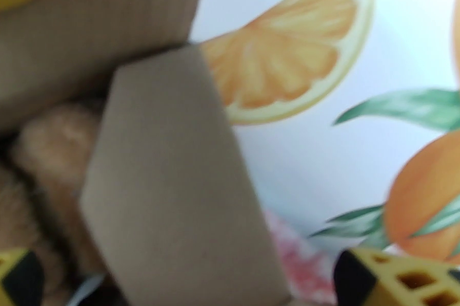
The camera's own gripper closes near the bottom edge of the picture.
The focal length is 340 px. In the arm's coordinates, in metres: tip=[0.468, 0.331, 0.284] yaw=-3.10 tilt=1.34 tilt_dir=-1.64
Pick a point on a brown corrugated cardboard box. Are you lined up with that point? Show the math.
Brown corrugated cardboard box: at (176, 221)
Where the gripper would land if lowered straight down: (158, 300)
Error right in the image ≈ -0.001 m
Error up in the image ≈ 0.026 m
Image right, in the arm's axes = (cos(yaw), sin(yaw)) = (cos(-3.10), sin(-3.10)) = (-0.999, -0.042)
Image up, in the arm's axes = (-sin(yaw), cos(yaw)) = (0.042, -0.999)
Move = error right × image right + error up × image up = -0.001 × (-0.999, -0.042) + 0.026 × (0.042, -0.999) = (0.002, -0.026) m
Goal = tip + move = (0.468, 0.331) + (0.002, -0.026) = (0.470, 0.305) m
Length of the move = √(0.002² + (-0.026)²) = 0.026 m
Lined up (within 0.02 m)? 0.026 ≥ 0.02, so no
